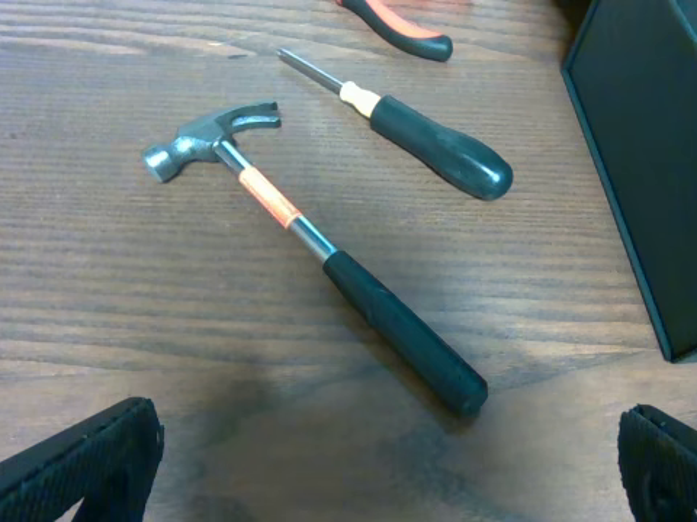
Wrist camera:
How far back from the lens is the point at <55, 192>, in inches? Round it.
9 in

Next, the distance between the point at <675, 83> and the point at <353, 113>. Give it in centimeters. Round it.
15 cm

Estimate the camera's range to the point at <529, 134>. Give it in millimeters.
242 mm

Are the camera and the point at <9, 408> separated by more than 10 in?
No

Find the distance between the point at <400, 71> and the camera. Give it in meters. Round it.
0.26 m

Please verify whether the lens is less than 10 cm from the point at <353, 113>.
No

